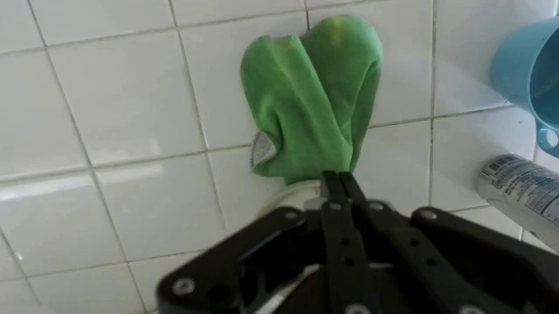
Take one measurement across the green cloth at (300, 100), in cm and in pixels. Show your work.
Physical size ≈ 11.7 cm
Endpoints: (249, 107), (376, 92)
Apparent size = √((376 - 249)² + (107 - 92)²) = 128 px
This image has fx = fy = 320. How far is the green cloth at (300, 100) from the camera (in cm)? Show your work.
Depth = focal length · physical size / apparent size = 320 · 11.7 / 128 = 29.2 cm
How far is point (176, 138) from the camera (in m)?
0.305
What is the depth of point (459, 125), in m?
0.318
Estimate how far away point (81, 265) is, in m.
0.349
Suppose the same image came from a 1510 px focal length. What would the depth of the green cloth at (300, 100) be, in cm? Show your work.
Depth = focal length · physical size / apparent size = 1510 · 11.7 / 128 = 138.0 cm
